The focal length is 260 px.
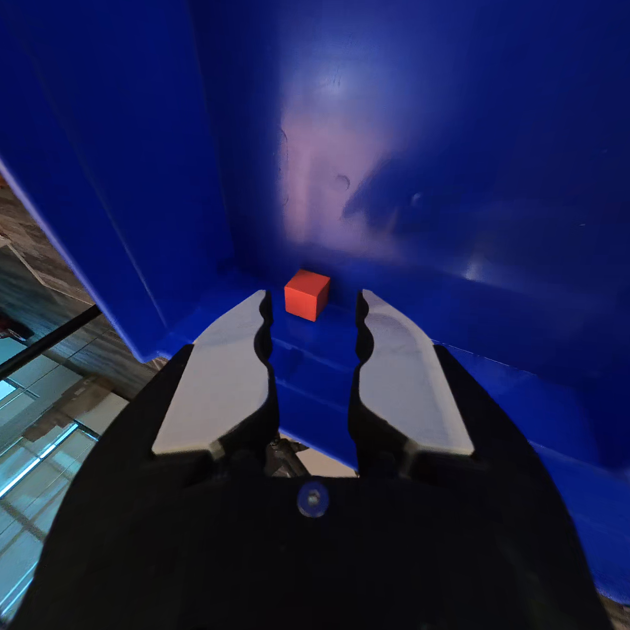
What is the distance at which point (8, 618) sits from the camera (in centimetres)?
331.1

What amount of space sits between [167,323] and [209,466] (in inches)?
5.87

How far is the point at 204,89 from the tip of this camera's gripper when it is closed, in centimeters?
13.1

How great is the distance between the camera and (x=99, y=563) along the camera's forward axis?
4.2 cm

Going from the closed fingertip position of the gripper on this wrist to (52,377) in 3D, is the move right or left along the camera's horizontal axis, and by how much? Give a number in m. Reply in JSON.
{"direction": "left", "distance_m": 4.626}

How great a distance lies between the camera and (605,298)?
13.1 centimetres

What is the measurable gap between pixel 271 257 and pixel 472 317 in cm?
14.8

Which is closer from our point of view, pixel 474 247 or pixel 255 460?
pixel 255 460

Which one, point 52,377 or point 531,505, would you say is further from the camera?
point 52,377

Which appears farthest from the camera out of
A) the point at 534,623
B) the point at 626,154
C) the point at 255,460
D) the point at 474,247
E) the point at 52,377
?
the point at 52,377

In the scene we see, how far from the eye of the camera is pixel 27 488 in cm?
422.6

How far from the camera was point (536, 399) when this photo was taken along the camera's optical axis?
6.54 inches

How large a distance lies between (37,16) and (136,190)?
2.34 inches

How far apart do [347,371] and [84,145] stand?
17.3 centimetres

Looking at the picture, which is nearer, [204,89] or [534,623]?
[534,623]

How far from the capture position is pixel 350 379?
17.2 cm

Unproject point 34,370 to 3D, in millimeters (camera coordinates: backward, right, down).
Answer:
(-4483, -4761, 938)

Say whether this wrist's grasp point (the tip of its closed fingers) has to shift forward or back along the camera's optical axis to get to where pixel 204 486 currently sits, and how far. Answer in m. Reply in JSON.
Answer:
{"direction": "back", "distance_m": 0.092}

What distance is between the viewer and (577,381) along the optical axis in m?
0.167

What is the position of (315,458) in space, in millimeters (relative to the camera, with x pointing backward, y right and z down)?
(-587, 2, 320)

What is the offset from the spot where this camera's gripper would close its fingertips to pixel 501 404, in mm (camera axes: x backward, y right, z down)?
(-21, 116, 66)

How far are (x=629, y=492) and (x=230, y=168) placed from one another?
28.8 centimetres

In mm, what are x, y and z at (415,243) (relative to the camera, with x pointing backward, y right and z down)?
(-154, 58, -42)

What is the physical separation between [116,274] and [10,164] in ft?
0.188

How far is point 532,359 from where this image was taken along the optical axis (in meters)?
0.170

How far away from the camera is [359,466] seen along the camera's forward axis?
138 millimetres

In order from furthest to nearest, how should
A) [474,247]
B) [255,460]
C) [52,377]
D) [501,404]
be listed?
[52,377], [501,404], [474,247], [255,460]
